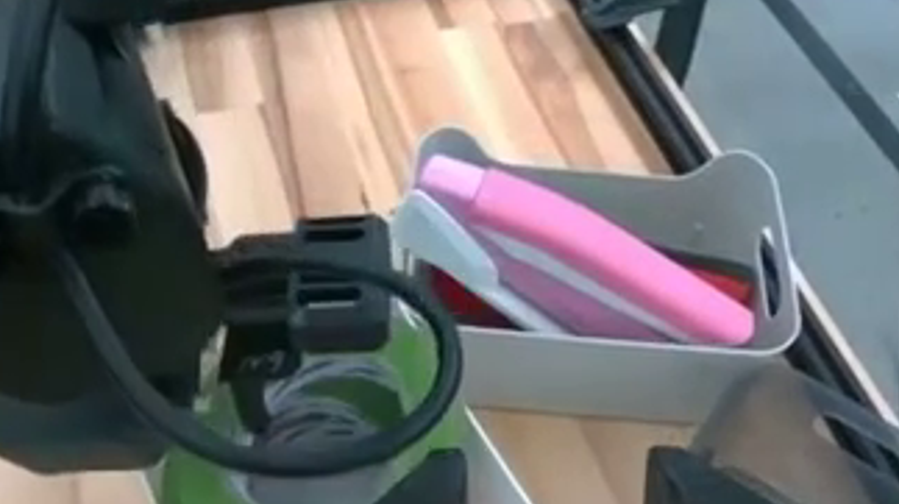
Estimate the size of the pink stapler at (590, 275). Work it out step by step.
Actual size ≈ 15.6 cm
Opposite edges: (423, 167), (696, 344)
Apparent size = √((696 - 423)² + (344 - 167)²) = 325 px
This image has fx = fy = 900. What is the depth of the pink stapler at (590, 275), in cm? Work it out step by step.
Distance = focal length · actual size / apparent size = 900 · 15.6 / 325 = 43.2 cm
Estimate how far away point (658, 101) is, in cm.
62.3
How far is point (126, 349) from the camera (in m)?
0.213
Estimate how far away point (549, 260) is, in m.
0.426
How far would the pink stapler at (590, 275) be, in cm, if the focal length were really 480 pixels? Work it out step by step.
Distance = focal length · actual size / apparent size = 480 · 15.6 / 325 = 23.0 cm
